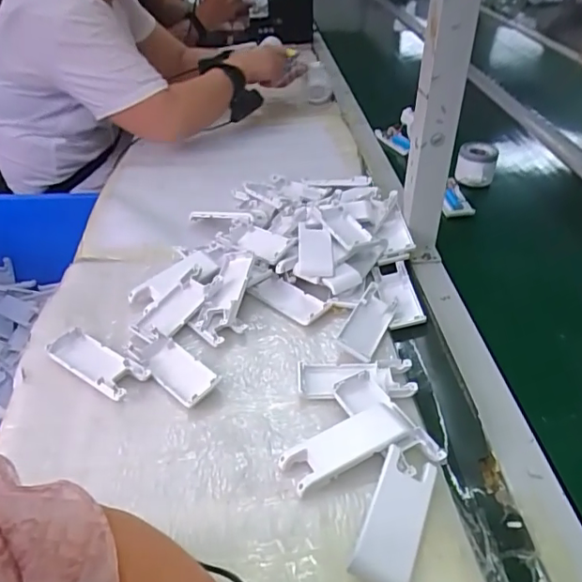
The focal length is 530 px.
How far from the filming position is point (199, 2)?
1.72 metres

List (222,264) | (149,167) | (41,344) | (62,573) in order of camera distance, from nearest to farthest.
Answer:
(62,573) < (41,344) < (222,264) < (149,167)

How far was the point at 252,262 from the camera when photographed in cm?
59.3

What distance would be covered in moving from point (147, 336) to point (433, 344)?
0.28 meters

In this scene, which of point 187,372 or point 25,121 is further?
point 25,121

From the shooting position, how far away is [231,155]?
3.081 feet

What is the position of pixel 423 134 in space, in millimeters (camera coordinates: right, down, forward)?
(149, -176, 602)

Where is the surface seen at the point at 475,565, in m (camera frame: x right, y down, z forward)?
(0.122, 0.182, 0.354)

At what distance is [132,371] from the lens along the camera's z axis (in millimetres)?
491

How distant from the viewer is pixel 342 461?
408 millimetres

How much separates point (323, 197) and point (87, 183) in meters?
0.57

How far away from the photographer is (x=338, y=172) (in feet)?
2.91

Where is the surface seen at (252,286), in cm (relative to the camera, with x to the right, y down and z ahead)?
(-4.2, -0.5, 59.4)

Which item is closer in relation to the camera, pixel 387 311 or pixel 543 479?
pixel 543 479

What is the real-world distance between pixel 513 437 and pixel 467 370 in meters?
0.08

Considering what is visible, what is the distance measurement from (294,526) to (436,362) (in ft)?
0.71

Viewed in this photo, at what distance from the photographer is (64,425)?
1.519 ft

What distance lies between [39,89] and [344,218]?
2.139 ft

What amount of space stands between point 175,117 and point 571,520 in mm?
896

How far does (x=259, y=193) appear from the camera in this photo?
2.506 feet

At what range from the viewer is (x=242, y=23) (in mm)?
1635

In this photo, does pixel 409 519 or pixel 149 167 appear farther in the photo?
pixel 149 167

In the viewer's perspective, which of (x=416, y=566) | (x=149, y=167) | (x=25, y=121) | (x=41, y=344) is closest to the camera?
(x=416, y=566)
